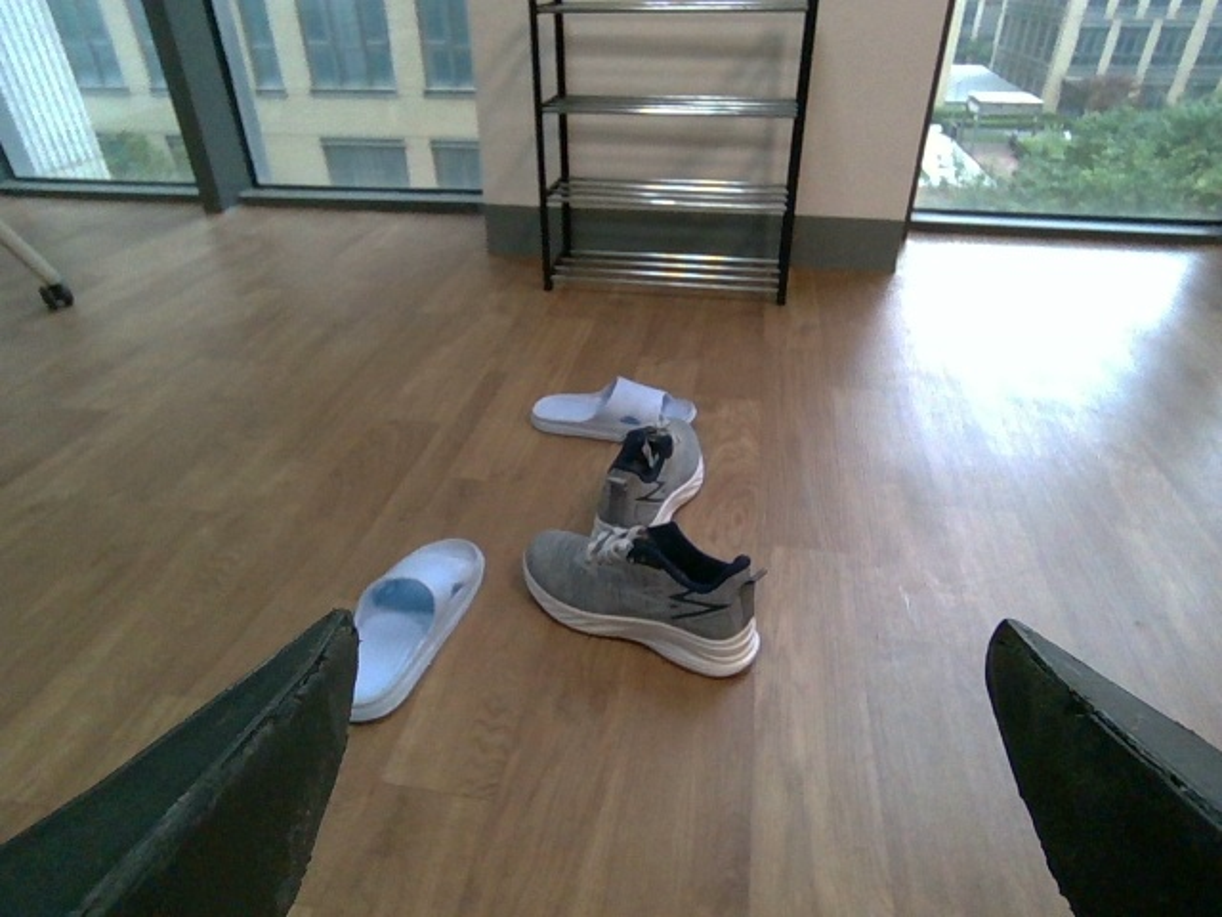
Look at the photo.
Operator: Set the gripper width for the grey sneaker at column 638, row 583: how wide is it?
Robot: Roughly 12.0 centimetres.
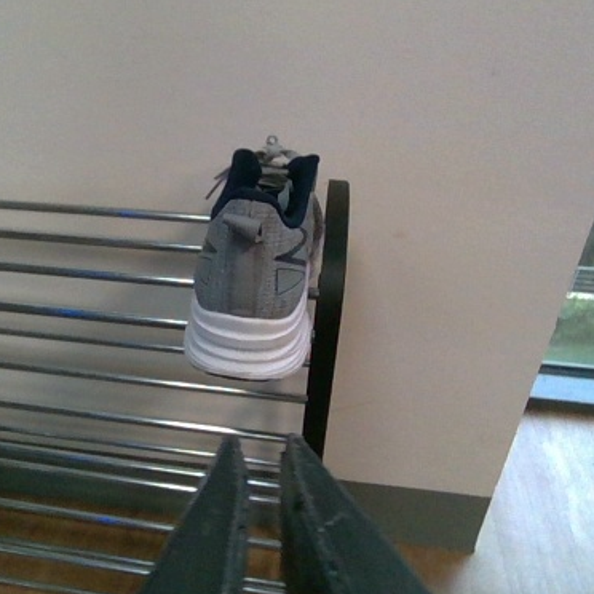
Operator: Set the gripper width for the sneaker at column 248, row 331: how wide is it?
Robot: Roughly 7.0 centimetres.
